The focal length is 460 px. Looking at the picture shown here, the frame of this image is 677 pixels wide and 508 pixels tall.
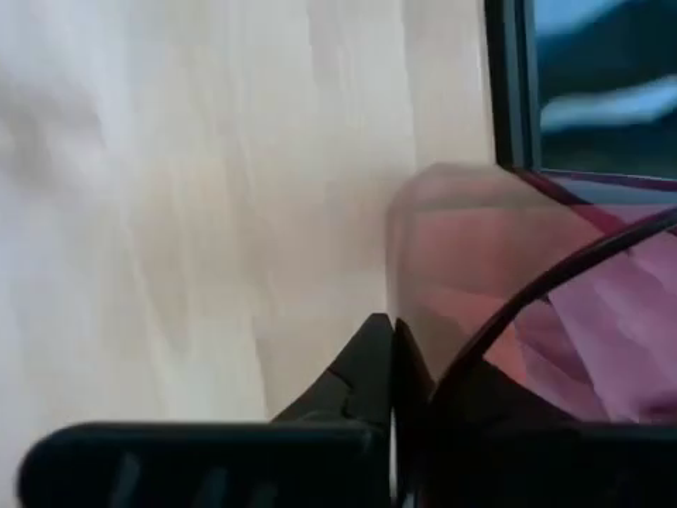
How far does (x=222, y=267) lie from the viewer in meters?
0.218

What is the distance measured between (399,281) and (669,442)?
0.694 feet

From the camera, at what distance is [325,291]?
23.5 centimetres

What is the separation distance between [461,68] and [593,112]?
86mm

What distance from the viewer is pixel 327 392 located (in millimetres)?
66

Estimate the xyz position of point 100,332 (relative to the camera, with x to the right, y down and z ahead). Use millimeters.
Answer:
(-106, 35, 205)

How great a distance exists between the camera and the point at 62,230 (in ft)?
0.643

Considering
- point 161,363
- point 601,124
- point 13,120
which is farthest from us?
point 601,124

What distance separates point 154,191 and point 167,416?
0.352 feet

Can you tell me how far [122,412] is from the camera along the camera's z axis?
0.697 ft

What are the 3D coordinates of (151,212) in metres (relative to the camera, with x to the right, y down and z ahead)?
(-0.083, -0.018, 0.205)

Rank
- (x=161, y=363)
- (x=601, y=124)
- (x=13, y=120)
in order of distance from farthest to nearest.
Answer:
(x=601, y=124) > (x=161, y=363) > (x=13, y=120)

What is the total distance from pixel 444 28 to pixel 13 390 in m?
0.266

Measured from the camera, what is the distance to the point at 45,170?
19.1 cm

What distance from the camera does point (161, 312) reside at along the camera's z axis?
21.2 cm

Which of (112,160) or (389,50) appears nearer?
(112,160)

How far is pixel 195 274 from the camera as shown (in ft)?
0.703

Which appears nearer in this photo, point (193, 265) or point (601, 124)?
point (193, 265)

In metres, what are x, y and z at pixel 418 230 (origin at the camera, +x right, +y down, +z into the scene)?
(0.043, -0.012, 0.245)

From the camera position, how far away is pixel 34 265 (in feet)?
0.638

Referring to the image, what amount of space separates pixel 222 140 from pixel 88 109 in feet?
0.181

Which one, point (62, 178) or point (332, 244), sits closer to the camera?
point (62, 178)

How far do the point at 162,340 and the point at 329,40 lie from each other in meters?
0.162
